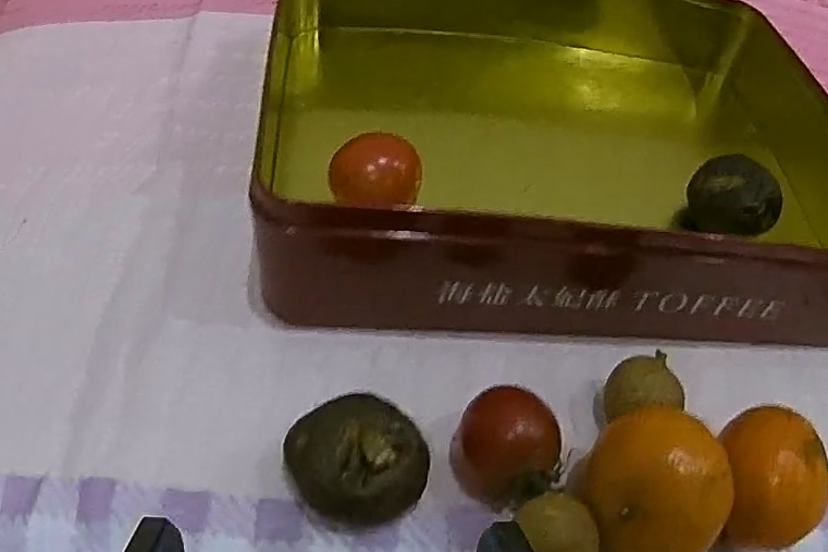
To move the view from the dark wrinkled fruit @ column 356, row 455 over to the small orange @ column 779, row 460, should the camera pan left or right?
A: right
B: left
A
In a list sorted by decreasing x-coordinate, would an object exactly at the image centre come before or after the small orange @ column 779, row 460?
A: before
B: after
B
